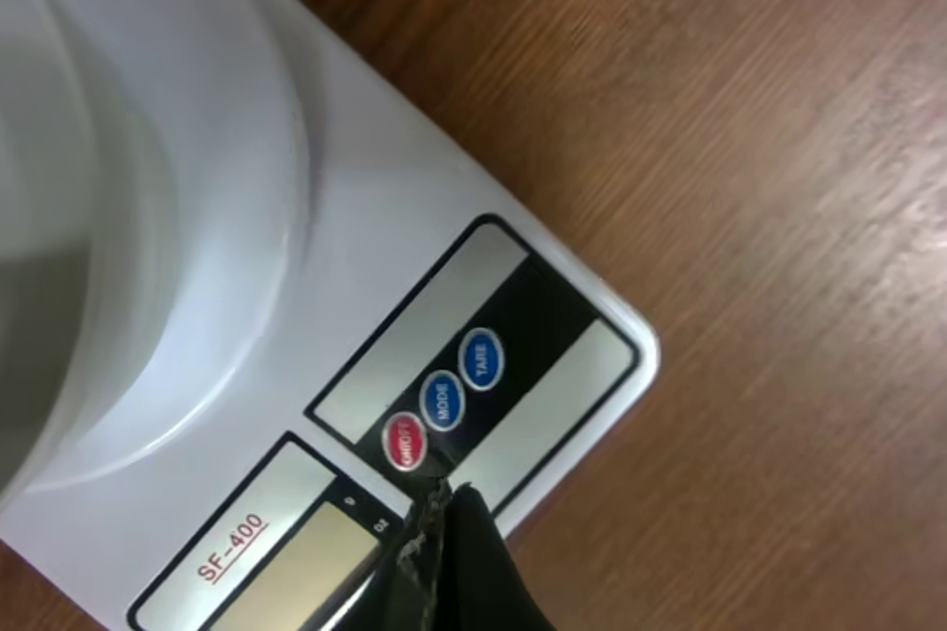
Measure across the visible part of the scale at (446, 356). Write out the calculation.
Physical size: about 15.0 cm
Opposite edges: (22, 555), (426, 119)
Size in pixels = sqrt((426 - 22)^2 + (555 - 119)^2) = 594 px
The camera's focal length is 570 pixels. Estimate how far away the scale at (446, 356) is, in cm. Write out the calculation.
Distance from the camera = focal length * physical size / size in pixels = 570 * 15.0 / 594 = 14.4 cm
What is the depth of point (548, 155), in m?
0.156
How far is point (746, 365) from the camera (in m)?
0.160
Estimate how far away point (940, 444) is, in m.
0.160
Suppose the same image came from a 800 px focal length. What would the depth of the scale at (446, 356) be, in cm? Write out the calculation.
Distance from the camera = focal length * physical size / size in pixels = 800 * 15.0 / 594 = 20.2 cm
